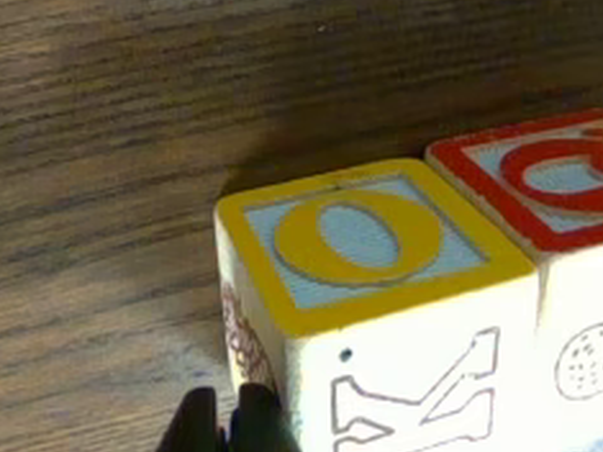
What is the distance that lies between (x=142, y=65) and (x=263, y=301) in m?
0.032

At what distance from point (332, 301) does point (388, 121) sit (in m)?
0.034

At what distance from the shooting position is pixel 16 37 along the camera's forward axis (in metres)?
0.091

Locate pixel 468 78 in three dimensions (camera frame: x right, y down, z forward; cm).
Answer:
(2.3, -2.0, 11.4)

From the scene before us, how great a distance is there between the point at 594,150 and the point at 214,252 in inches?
2.03

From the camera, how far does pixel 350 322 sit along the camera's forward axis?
0.281ft

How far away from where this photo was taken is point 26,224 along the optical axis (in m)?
0.102

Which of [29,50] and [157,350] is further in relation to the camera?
[157,350]

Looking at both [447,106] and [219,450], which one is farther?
[447,106]

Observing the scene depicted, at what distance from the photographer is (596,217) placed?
0.319 feet

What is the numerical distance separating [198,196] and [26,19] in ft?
0.105

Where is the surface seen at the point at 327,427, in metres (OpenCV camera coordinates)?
(0.002, 0.021, 0.091)

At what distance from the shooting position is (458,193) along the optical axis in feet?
0.339

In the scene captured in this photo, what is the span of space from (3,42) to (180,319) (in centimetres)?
4.6

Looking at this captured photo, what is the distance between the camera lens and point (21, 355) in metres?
0.111

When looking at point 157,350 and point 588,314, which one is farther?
point 157,350

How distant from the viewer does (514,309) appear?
9.2cm

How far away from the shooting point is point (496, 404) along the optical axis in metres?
0.098

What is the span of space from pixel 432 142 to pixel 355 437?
0.144 feet

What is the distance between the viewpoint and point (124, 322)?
114 mm

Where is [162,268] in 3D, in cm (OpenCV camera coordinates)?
(-1.9, 0.6, 11.2)
